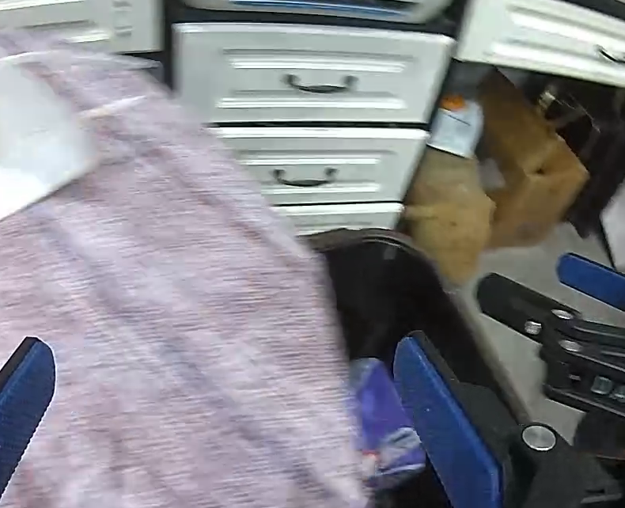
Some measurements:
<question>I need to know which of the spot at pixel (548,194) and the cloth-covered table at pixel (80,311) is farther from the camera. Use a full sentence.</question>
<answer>Of the spot at pixel (548,194) and the cloth-covered table at pixel (80,311), the more remote from the camera is the spot at pixel (548,194).</answer>
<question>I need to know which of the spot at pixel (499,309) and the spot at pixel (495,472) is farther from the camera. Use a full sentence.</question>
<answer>Of the spot at pixel (499,309) and the spot at pixel (495,472), the more remote from the camera is the spot at pixel (499,309).</answer>
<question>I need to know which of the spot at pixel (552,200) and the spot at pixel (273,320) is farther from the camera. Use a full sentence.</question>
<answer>Of the spot at pixel (552,200) and the spot at pixel (273,320), the more remote from the camera is the spot at pixel (552,200).</answer>
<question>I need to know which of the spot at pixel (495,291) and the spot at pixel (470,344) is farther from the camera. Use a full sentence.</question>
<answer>Of the spot at pixel (495,291) and the spot at pixel (470,344), the more remote from the camera is the spot at pixel (470,344).</answer>
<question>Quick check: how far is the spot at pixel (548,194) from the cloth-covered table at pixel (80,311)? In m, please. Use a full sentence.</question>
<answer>The 3D distance between the spot at pixel (548,194) and the cloth-covered table at pixel (80,311) comes to 1.191 metres.</answer>
